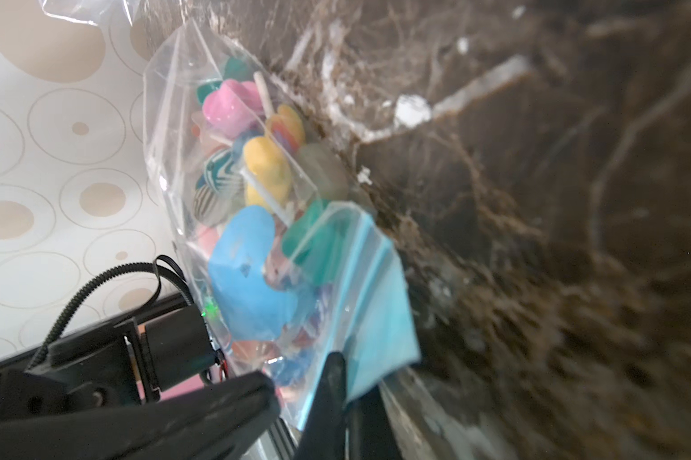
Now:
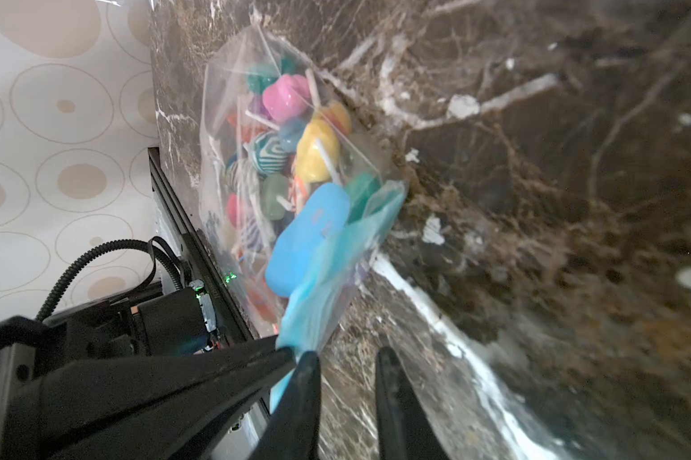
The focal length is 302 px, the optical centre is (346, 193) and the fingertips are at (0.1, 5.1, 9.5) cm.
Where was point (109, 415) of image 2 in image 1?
out of view
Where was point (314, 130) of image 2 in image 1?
[253, 149]
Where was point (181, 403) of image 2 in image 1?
out of view
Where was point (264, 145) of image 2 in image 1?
[223, 165]
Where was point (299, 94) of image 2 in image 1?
[245, 103]
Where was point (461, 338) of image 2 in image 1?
[438, 412]
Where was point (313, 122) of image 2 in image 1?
[256, 137]
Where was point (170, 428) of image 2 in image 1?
out of view
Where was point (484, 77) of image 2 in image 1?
[432, 69]
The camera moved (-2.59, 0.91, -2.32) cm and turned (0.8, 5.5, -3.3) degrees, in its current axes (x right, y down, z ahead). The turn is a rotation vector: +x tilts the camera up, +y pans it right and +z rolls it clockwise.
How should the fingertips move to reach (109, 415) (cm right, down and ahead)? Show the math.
In image 1: out of view, so can't triangulate
Depth ≈ 10.0 cm
Right of the camera ≈ -7.9 cm
Down from the camera ≈ 6.9 cm
From the fingertips = (right, down, depth) - fingertips = (-7.9, 6.9, 10.0) - (0.1, 5.1, 9.5) = (-8.0, 1.8, 0.5) cm
If I closed now, would that point be between the fingertips? no
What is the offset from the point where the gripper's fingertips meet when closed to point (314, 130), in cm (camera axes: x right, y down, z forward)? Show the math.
In image 1: (253, 149)
Lens distortion: small
With the camera's turn undone = (253, 149) rotated by (-0.8, -5.5, 3.3) degrees = (223, 146)
Parallax in x = 223 - 314 = -91 px
Pixels from centre = 223 - 346 = -123 px
Depth = (focal length · move right - pixels from centre · move ahead) / parallax = (302 · (-2.59) - (-123) · (-2.32)) / (-91) = (-782.18 - 285.36) / (-91) = -1067.54 / (-91) = 11.7 cm
Right of the camera ≈ -1.2 cm
Down from the camera ≈ -2.3 cm
From the fingertips = (right, down, depth) - fingertips = (-1.2, -2.3, 11.7) - (0.1, 5.1, 9.5) = (-1.3, -7.4, 2.2) cm
If I closed now, would that point be between the fingertips? no
